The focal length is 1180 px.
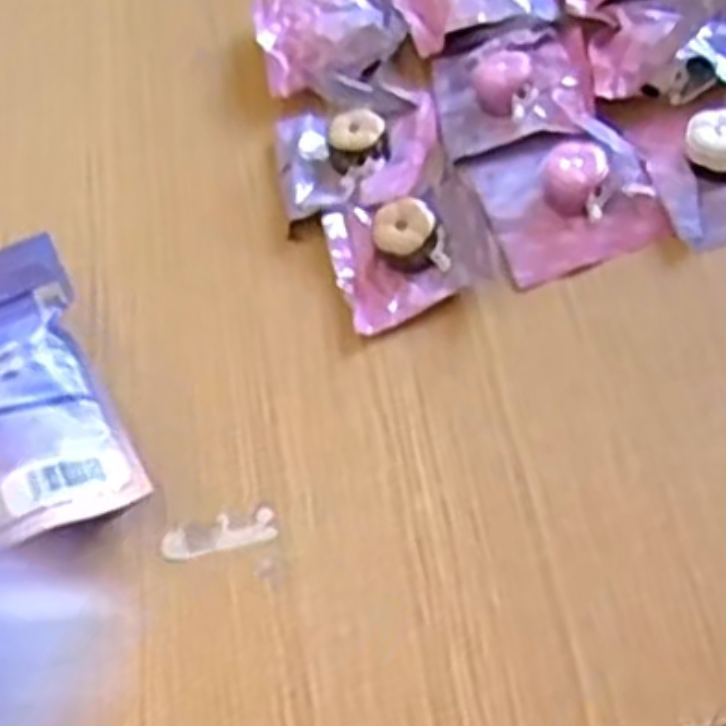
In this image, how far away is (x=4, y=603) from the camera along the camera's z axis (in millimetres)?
320

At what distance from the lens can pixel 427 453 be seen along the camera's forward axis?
0.551 m

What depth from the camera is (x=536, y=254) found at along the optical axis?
0.592 meters

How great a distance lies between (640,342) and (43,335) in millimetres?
290

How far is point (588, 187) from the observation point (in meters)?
0.589

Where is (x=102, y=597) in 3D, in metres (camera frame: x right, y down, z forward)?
(-0.070, 0.064, 0.335)

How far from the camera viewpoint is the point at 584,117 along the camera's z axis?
61.5 cm

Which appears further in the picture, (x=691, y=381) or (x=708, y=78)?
(x=708, y=78)

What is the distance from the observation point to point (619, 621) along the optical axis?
1.594 feet

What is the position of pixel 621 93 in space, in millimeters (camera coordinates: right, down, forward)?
(141, -147, 626)

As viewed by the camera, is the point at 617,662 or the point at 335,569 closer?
the point at 617,662

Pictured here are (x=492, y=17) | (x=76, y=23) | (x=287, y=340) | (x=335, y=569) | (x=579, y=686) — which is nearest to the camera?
(x=579, y=686)

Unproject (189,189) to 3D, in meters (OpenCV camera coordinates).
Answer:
(-0.097, -0.099, 0.679)

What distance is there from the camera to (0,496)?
1.778 ft

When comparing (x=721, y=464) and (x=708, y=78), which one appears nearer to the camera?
(x=721, y=464)

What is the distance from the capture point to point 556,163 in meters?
0.594

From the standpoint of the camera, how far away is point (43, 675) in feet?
1.069

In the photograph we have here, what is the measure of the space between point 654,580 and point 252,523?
0.183 meters

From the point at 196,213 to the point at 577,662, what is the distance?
33.1 cm

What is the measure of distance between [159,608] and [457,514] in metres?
0.137

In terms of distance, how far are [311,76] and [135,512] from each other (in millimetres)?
246

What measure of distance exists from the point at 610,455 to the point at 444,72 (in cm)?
26.3

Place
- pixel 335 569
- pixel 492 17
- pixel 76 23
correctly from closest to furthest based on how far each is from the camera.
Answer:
pixel 335 569, pixel 492 17, pixel 76 23
